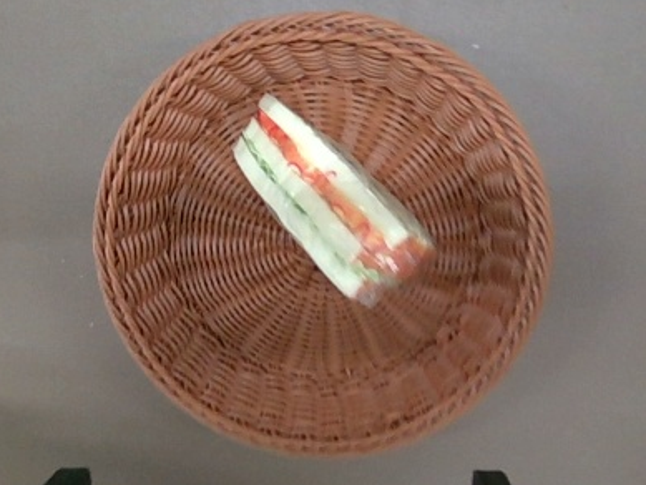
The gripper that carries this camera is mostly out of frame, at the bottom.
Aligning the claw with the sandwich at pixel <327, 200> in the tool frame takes 1 centimeter right and 6 centimeters up.
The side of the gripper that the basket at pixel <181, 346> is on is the left.
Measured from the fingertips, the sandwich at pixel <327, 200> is 21 centimeters away.
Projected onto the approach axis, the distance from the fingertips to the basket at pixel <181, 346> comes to 29 centimeters.
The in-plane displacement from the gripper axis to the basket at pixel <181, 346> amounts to 10 centimeters left and 5 centimeters down.
